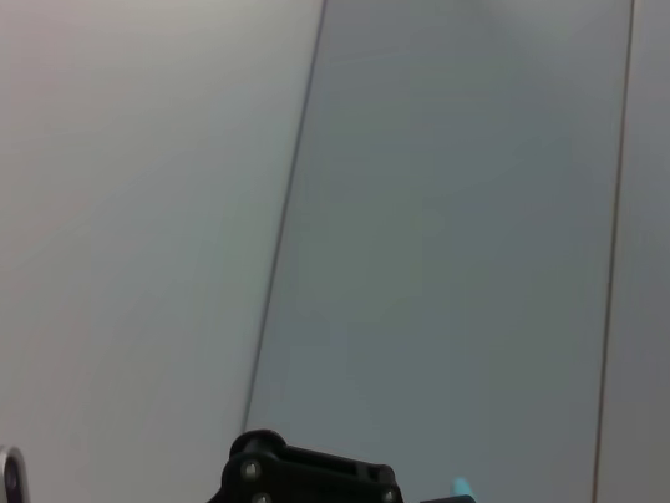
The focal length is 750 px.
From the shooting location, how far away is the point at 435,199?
700mm

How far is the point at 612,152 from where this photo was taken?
0.578 m

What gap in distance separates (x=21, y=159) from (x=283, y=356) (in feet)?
1.047

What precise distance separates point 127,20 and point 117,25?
1.3 cm

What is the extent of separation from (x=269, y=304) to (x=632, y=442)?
0.443 meters

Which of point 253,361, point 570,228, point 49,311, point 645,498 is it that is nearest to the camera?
point 645,498

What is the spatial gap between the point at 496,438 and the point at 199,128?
458 mm

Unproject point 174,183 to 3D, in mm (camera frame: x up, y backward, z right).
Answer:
(71, -796, -168)

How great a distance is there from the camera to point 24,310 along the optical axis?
689 millimetres

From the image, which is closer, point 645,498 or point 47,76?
point 645,498

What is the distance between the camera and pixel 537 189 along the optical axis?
2.028 feet

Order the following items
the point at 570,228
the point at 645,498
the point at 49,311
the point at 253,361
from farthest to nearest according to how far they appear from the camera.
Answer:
the point at 253,361 > the point at 49,311 > the point at 570,228 > the point at 645,498

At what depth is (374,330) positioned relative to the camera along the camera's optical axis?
707mm

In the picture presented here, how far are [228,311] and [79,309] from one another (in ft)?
0.525

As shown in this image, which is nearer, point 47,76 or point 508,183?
point 508,183

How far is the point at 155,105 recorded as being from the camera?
79.4 centimetres

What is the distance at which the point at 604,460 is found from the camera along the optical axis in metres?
0.507

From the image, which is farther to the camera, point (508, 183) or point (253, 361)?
point (253, 361)

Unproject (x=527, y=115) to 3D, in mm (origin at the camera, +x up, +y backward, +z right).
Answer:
(117, -651, 165)

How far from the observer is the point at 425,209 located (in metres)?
0.706

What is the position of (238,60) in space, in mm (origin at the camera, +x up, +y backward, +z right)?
(216, -861, -109)

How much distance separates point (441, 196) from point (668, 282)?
0.233m

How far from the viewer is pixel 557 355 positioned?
0.558 metres
